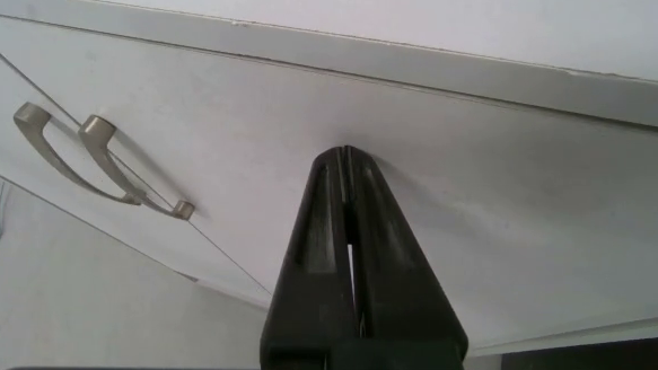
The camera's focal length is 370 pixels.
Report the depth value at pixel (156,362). 81.4 cm
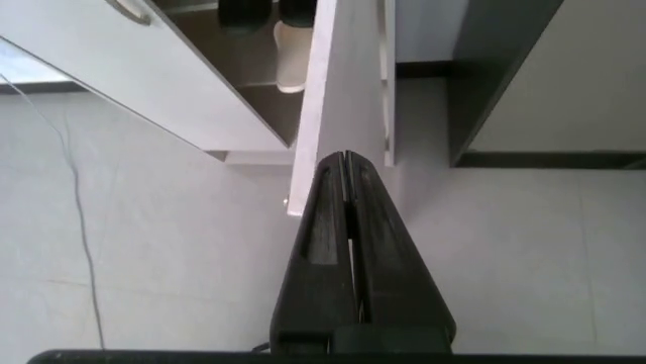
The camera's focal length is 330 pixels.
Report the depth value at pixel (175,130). 86.4 cm
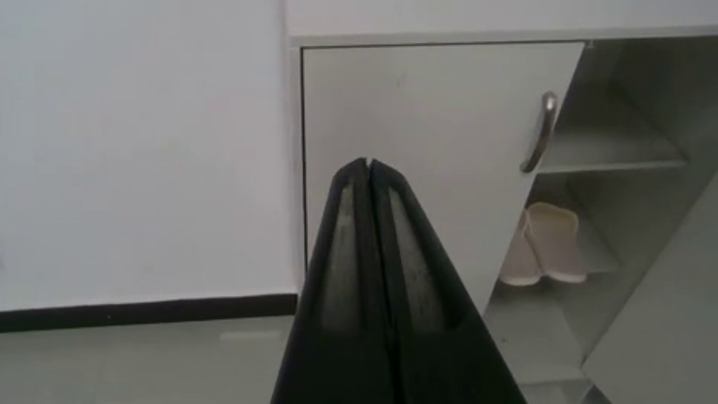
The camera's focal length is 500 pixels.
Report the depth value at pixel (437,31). 39.0 cm
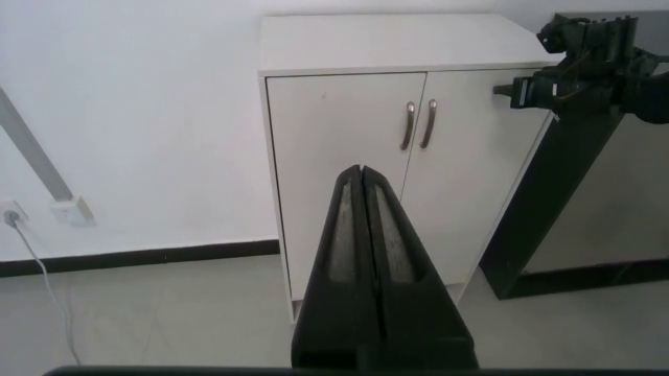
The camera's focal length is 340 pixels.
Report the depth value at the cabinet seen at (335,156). 57.5 cm
